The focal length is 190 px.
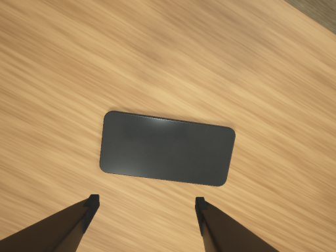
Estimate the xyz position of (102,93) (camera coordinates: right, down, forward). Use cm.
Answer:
(-7.5, -3.7, 22.1)

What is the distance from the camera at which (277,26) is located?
0.22m

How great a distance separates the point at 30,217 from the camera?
242 mm

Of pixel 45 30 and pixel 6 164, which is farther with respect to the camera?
pixel 6 164

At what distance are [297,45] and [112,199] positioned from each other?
0.933ft

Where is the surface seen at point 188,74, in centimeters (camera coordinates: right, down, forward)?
(2.3, -5.9, 22.1)

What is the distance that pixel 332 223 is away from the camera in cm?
25.9

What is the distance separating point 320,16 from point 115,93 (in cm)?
103.9

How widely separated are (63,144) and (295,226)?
31.3 cm

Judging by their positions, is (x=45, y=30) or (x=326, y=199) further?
(x=326, y=199)

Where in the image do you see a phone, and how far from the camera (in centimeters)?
(166, 148), 22.6 centimeters

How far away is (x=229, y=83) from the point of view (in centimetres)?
22.5

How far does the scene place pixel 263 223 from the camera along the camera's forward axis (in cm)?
25.5

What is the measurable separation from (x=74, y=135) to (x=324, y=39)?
307 mm

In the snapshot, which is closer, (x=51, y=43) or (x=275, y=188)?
(x=51, y=43)

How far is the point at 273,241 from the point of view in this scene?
0.853ft

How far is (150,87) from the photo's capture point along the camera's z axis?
0.22 meters

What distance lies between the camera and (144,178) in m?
0.24
